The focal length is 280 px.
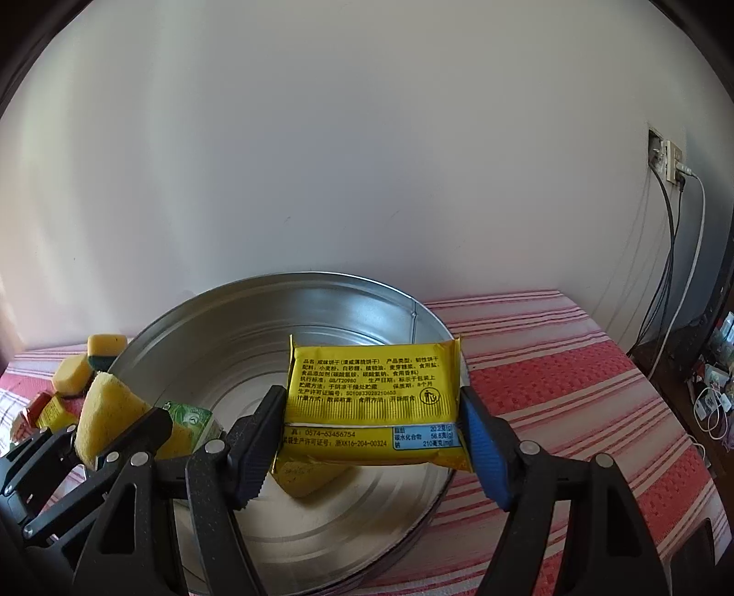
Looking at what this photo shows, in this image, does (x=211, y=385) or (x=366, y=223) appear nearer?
(x=211, y=385)

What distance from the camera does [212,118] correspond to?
185mm

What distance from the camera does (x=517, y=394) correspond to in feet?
0.681

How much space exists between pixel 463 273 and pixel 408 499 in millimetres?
250

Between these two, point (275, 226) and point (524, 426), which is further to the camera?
point (275, 226)

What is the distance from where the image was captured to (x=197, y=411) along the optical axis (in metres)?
0.163

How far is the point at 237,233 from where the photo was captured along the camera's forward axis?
0.255 m

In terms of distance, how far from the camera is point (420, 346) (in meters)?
0.116

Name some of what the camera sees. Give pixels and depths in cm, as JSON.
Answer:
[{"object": "yellow snack packet", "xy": [374, 397], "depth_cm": 10.2}]

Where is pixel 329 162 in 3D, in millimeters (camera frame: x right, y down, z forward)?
(-36, -140, 231)

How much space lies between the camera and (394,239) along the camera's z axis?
0.925 feet

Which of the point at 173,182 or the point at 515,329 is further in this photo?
the point at 515,329

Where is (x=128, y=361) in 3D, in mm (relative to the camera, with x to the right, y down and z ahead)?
(-197, 38, 167)

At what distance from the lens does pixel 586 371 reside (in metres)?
0.217

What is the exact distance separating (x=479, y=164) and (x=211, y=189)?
26.9cm

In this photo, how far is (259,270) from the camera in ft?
0.921

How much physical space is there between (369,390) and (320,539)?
0.350 feet

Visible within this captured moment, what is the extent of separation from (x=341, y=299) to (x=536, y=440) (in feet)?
0.661
